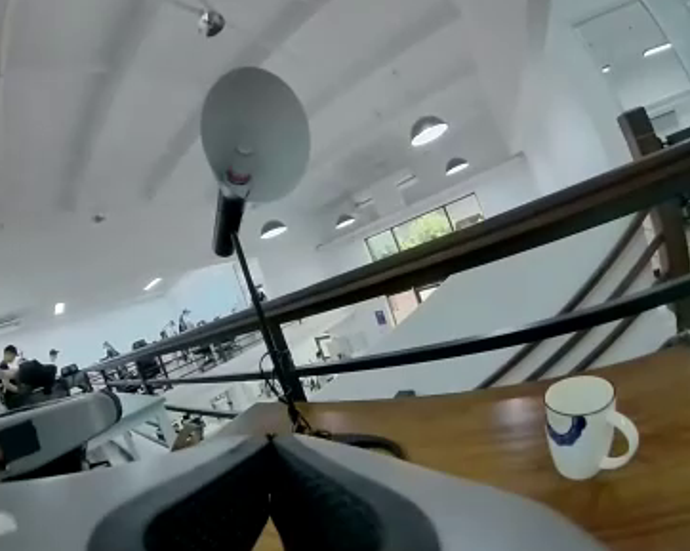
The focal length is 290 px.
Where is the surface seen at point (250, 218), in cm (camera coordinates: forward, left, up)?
(667.3, 223.8, 142.4)

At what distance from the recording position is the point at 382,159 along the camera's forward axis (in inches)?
262.25

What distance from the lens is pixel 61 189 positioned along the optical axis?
116.74 inches

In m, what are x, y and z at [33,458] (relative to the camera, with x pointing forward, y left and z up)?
(0.072, 0.148, -0.091)

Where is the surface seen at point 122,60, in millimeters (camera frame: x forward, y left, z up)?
(1949, 2026, 2235)

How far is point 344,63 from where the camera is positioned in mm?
3707

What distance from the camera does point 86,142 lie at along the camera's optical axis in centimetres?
258.2

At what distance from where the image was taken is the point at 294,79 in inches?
143.53

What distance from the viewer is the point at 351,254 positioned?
25.656ft

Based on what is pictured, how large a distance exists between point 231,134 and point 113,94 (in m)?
3.454

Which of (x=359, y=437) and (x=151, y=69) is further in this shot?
(x=151, y=69)

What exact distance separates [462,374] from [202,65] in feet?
13.497

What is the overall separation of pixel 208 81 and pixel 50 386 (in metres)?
3.838

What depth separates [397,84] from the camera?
14.644 feet

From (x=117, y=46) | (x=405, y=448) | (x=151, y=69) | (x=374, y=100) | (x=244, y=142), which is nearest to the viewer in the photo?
(x=244, y=142)

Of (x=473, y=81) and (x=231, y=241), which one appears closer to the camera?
(x=231, y=241)

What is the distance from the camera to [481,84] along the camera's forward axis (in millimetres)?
4983

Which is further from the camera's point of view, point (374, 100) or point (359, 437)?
point (374, 100)

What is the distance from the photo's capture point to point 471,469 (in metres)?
0.355

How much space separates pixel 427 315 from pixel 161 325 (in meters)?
5.991

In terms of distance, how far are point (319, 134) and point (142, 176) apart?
3264 mm

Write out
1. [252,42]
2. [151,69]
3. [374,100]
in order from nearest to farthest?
[151,69]
[252,42]
[374,100]

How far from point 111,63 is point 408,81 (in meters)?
4.310
